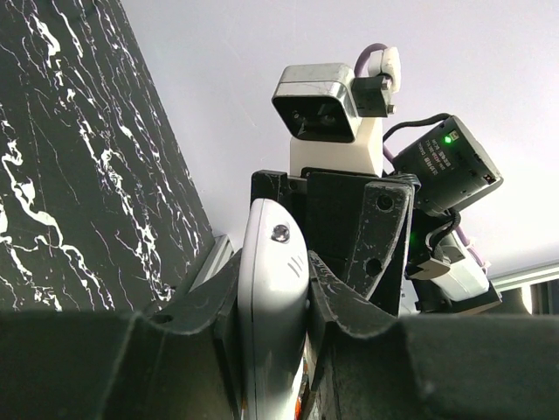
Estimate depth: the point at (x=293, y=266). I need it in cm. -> Looks like 10.1 centimeters.
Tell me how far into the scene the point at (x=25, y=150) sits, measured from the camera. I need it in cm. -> It's about 30.3 centimeters away.
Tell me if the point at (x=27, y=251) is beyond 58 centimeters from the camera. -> no
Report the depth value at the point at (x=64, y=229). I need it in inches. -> Roughly 12.6 inches from the viewpoint.
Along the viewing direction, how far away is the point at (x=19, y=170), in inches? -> Roughly 11.4 inches from the viewpoint.
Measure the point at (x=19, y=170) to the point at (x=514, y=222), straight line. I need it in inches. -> 34.9 inches or so.
